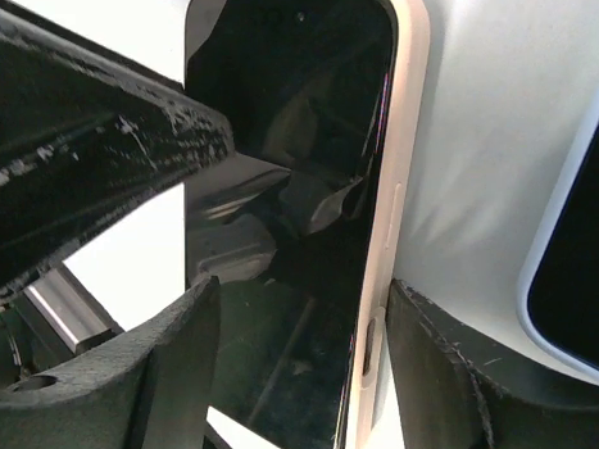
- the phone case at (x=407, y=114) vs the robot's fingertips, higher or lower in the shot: Higher.
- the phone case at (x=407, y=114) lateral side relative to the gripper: Right.
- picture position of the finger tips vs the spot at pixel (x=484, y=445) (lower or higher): Higher.
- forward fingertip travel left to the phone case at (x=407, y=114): 2 cm.
